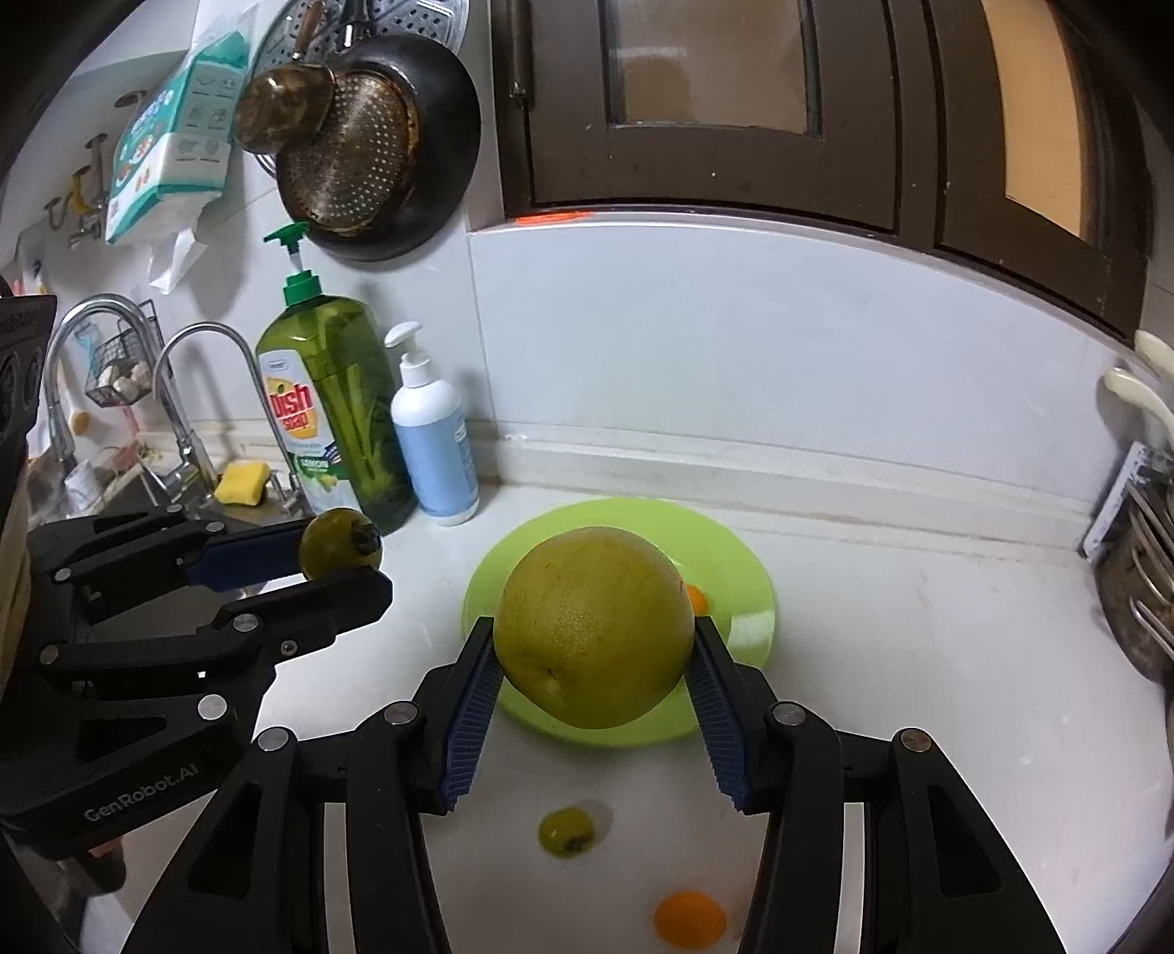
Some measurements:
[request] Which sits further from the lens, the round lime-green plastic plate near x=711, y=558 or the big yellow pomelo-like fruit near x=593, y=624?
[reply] That's the round lime-green plastic plate.
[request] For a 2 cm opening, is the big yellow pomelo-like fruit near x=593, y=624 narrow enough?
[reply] no
